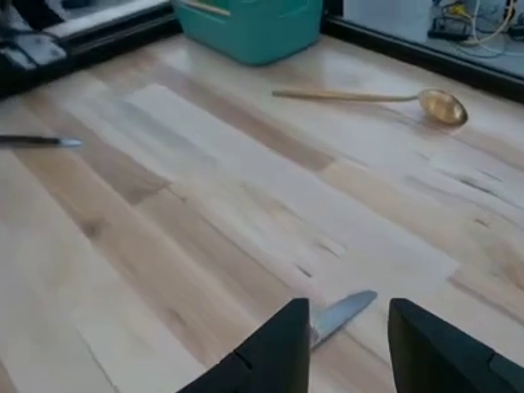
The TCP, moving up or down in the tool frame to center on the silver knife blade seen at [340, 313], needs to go 9 cm down.
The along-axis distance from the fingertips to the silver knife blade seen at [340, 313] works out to 15 cm.
